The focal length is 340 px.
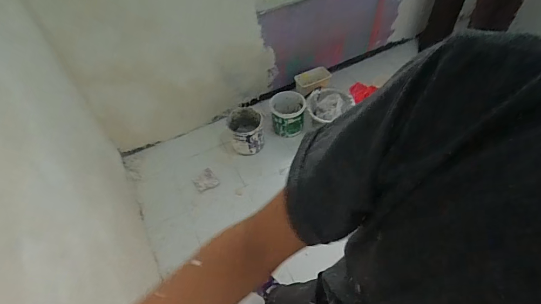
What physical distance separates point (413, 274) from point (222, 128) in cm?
166.1

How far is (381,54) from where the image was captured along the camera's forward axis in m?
2.487

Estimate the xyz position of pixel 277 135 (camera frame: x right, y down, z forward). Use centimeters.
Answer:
(3.8, -9.3, 195.1)

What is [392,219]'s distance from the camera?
1.360 ft

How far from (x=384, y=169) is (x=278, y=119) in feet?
4.947

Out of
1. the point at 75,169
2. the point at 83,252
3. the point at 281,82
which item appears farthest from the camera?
the point at 281,82

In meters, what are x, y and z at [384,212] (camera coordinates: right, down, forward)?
(0.136, 0.073, 0.413)

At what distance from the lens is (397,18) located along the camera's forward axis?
7.838 ft

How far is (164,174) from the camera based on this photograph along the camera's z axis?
1868mm

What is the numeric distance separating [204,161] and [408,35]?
5.948ft

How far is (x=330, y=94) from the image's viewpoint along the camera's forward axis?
6.509 feet

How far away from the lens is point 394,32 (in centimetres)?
245.9

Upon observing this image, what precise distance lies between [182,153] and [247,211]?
0.496 metres

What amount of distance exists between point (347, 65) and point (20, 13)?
5.840 feet

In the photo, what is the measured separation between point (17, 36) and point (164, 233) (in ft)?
3.406

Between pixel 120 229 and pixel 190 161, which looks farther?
pixel 190 161

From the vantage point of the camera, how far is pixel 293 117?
6.285 feet

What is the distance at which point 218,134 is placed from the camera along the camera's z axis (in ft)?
6.473

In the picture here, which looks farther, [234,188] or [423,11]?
[423,11]

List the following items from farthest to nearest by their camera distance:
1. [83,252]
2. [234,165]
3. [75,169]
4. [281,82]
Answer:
[281,82]
[234,165]
[75,169]
[83,252]

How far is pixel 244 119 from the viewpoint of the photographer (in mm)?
1945

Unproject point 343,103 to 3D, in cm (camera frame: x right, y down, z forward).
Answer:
(42.4, -28.3, 199.6)

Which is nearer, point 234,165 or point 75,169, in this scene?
point 75,169
